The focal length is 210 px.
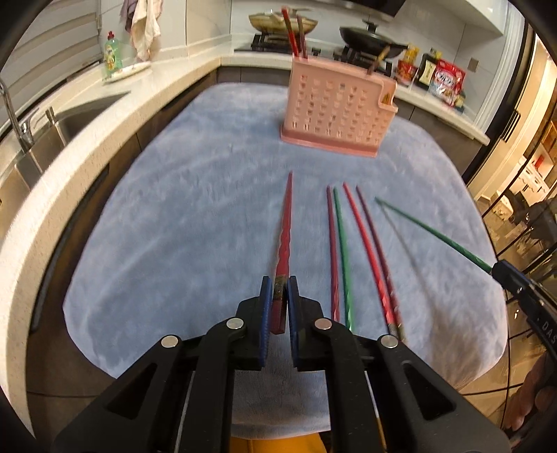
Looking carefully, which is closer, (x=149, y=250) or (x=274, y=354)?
(x=274, y=354)

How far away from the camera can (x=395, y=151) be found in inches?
15.36

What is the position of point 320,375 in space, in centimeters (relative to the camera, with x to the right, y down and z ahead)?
(3.8, 13.5, 15.8)

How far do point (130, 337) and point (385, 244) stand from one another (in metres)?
0.310

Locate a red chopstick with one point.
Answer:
(286, 223)

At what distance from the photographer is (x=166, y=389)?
1.59 inches

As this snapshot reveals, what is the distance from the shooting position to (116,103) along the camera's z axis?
31.3cm

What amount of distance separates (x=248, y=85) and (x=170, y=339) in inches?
24.53

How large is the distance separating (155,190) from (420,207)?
0.406 meters

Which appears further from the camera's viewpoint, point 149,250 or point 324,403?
point 149,250

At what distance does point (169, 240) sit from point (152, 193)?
0.083 meters

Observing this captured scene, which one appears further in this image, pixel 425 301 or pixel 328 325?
pixel 425 301

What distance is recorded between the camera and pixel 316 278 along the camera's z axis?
0.701ft

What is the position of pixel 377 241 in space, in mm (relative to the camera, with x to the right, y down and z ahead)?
(124, 19, 249)

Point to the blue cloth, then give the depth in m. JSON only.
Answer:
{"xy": [174, 227], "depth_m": 0.226}

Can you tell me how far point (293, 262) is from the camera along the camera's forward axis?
0.221 m

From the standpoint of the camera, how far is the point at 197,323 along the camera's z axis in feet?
0.565

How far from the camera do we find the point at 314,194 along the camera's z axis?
0.917ft

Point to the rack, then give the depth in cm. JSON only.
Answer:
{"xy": [336, 112], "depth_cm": 29.3}

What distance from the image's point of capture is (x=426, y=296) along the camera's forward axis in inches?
8.39
